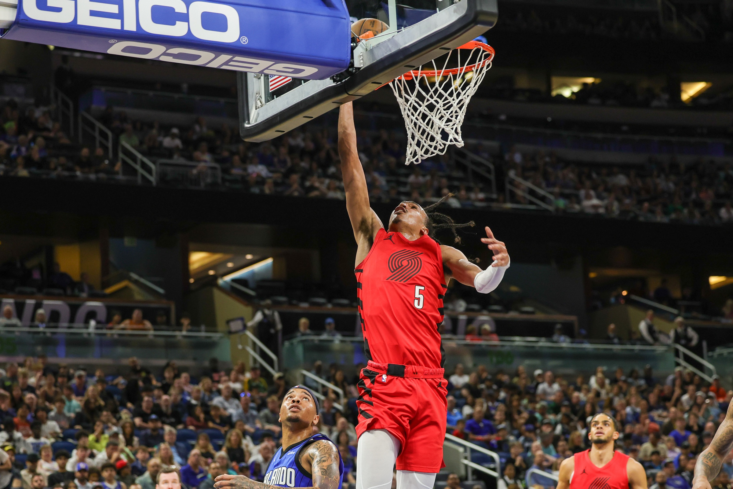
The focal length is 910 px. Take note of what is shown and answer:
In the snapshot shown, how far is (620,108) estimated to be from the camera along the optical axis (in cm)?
2939

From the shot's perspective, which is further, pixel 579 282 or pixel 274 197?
pixel 579 282

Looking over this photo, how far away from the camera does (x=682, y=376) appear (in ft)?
59.8

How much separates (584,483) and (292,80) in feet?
11.7

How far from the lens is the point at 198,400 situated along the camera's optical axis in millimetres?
13438

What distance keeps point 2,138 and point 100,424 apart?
9.73 meters

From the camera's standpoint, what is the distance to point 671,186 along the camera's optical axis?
1038 inches

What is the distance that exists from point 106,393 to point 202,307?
30.5 ft

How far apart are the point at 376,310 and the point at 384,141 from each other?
1952 cm

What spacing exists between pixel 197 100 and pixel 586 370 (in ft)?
38.2

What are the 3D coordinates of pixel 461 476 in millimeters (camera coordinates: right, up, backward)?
(1385, -3358, -13258)

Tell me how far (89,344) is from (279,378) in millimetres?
3150

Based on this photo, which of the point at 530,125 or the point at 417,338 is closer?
the point at 417,338

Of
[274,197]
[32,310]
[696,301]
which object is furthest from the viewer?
[696,301]

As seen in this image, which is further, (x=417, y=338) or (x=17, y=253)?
(x=17, y=253)

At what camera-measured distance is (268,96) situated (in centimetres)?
511

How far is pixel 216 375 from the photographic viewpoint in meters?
15.2

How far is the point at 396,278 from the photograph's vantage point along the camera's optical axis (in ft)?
16.3

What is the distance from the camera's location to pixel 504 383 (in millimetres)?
16625

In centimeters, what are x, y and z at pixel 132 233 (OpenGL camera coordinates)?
(-584, 28, -2280)

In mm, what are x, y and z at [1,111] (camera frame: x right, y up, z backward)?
(-7838, 2854, -19641)

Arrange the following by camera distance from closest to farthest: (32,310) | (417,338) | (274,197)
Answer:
(417,338) < (32,310) < (274,197)

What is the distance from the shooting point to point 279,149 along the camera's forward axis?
72.7ft
